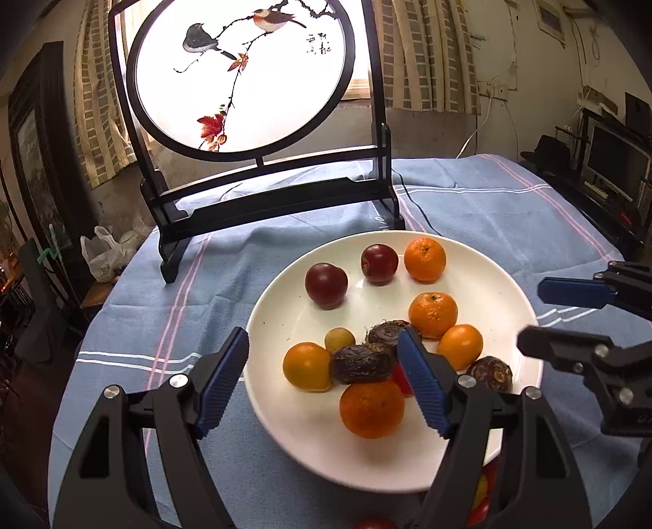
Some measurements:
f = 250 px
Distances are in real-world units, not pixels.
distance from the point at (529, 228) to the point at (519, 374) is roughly 29.0 cm
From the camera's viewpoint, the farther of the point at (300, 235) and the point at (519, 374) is the point at (300, 235).
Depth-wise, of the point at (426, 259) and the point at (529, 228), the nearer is the point at (426, 259).
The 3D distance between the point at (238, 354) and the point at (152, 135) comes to 31.4 cm.
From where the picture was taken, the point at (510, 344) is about 16.8 cm away.
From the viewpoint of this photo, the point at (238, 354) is 10.2 cm away.
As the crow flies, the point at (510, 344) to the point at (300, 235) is 29.8 cm.
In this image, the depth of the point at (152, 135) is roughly 23.9 cm.
